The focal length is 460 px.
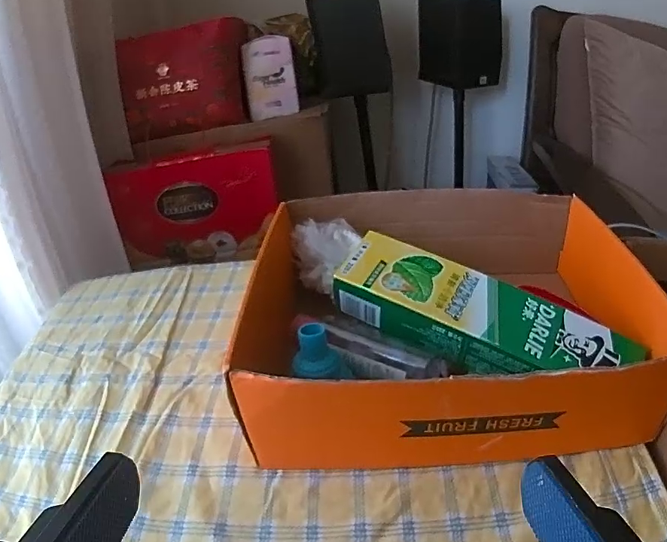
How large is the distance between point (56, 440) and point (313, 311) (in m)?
0.266

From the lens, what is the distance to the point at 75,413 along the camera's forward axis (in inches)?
13.70

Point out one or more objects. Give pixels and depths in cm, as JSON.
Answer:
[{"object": "green Darlie toothpaste carton", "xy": [484, 315], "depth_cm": 30.5}, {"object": "orange cardboard box", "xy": [461, 427], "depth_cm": 25.5}, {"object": "teal cap", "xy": [315, 348], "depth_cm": 30.2}, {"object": "yellow checked cloth", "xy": [162, 348], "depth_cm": 41.6}]

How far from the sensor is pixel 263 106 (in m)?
0.854

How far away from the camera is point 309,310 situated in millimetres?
440

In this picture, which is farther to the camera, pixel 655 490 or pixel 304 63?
pixel 304 63

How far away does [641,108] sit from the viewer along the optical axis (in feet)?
2.662

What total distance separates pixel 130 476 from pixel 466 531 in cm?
22.2

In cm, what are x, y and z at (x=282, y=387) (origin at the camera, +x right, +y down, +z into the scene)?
(-2.7, 6.2, 24.1)

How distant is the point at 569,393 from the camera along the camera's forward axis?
23.2cm

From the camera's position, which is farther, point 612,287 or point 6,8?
point 6,8

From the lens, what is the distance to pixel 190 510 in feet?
0.871

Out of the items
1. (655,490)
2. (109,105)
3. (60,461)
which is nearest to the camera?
(655,490)

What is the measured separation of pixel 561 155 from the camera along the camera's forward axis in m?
0.923

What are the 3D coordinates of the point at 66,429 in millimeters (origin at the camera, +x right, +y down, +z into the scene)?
(-229, 130, 332)

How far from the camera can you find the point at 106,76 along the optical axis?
729mm

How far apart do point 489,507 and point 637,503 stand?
0.346 feet

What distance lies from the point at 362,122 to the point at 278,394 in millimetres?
856
